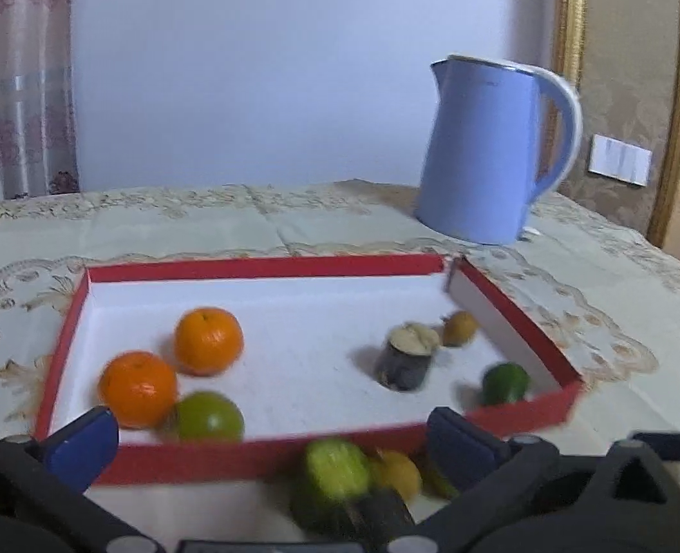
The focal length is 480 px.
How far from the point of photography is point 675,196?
990 millimetres

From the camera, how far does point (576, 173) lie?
1014 mm

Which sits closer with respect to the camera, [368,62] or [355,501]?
[355,501]

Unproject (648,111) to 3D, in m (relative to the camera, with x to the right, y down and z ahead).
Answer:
(0.751, -0.392, 0.929)

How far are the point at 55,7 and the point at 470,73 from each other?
111.5 cm

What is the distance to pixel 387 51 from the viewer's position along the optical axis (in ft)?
3.48

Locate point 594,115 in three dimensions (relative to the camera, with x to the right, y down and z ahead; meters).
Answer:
(0.597, -0.369, 0.956)

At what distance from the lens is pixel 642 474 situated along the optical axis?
7.5 cm

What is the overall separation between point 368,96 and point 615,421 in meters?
0.99

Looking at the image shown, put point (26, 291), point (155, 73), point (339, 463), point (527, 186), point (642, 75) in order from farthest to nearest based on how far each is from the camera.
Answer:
point (155, 73) → point (642, 75) → point (527, 186) → point (26, 291) → point (339, 463)

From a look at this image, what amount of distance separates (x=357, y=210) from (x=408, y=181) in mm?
627

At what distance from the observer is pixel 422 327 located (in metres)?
0.31

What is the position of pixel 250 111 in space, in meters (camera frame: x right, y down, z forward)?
(-0.214, -0.415, 1.137)

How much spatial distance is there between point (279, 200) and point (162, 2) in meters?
0.78

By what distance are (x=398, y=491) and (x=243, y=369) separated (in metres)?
0.13

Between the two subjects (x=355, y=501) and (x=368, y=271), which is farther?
(x=368, y=271)

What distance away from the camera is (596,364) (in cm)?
35.8

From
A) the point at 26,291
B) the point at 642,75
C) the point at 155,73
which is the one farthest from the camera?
the point at 155,73

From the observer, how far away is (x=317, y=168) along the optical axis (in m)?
1.20

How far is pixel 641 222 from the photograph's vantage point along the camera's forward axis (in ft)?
3.39

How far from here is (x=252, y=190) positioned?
2.184 feet

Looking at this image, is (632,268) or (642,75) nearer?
(632,268)

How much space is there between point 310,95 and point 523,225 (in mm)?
702
